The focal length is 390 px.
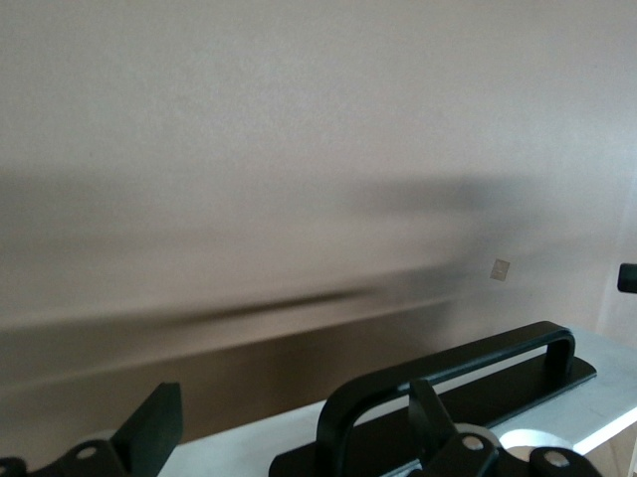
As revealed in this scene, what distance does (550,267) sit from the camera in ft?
1.626

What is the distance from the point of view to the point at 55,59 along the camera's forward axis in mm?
198

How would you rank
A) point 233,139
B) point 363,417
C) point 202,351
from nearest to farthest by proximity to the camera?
point 363,417 → point 233,139 → point 202,351

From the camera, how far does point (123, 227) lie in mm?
232

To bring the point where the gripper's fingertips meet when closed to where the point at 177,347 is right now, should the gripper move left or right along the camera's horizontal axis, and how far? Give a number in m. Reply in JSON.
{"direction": "left", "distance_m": 0.089}

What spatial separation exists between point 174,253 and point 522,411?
223mm

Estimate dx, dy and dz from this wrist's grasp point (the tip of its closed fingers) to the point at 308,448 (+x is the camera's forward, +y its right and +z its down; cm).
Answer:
(0.9, 0.4, 3.1)

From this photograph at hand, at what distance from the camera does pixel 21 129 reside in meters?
0.197

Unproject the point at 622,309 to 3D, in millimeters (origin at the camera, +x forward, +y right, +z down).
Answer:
(645, 508, 113)

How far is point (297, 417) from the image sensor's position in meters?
0.198

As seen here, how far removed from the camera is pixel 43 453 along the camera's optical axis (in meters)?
0.237

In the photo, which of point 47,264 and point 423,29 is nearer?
point 47,264

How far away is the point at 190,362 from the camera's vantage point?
27.3 centimetres

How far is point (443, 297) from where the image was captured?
0.399m

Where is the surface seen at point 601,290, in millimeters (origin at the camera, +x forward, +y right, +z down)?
(589, 432, 74)

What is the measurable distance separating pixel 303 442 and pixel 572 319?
53.5cm

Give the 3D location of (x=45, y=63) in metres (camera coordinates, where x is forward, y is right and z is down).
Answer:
(0.196, -0.142, -0.092)

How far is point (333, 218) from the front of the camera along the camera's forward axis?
30.8 centimetres

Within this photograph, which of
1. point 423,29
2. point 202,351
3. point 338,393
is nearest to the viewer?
point 338,393

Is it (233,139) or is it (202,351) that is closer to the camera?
(233,139)

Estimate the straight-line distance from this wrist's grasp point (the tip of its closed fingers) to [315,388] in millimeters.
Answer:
186

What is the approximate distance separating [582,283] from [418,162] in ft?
1.252

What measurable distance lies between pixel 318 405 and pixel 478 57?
0.327m

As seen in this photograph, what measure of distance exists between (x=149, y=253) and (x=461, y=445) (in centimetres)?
20.8

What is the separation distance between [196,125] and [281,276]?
12.3 centimetres

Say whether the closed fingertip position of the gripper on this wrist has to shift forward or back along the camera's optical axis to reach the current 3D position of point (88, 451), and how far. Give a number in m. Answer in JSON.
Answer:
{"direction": "back", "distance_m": 0.061}
